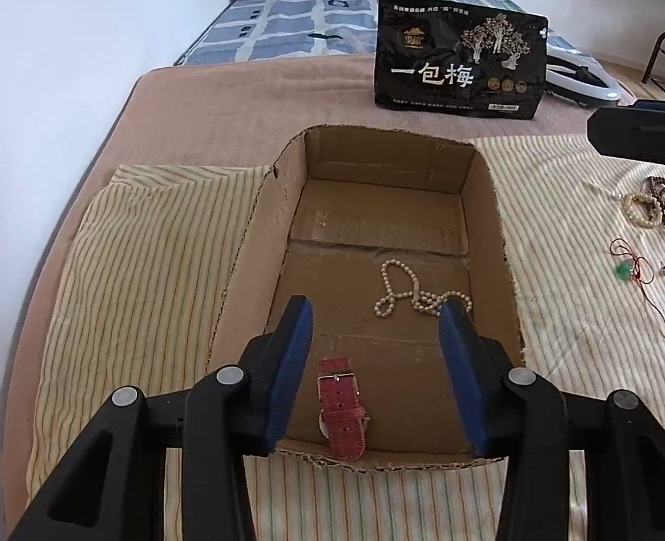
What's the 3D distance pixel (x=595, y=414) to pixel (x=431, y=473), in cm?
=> 17.6 cm
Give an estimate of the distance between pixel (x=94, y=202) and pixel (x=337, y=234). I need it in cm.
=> 28.0 cm
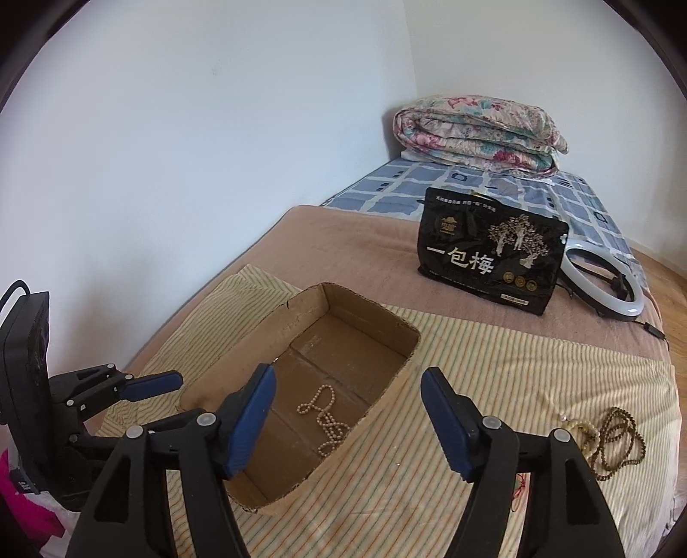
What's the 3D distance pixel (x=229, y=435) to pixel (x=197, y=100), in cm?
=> 57.5 cm
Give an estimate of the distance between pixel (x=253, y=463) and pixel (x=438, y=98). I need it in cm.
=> 123.4 cm
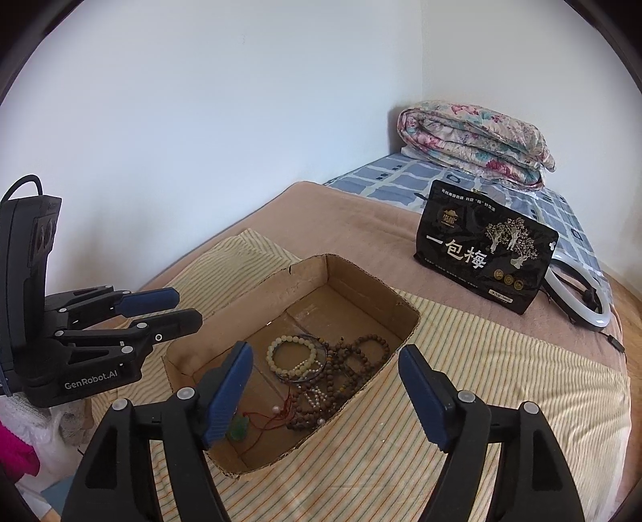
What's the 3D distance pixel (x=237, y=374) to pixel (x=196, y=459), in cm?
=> 4.8 cm
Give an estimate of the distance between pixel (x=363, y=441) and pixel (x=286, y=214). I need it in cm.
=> 48.8 cm
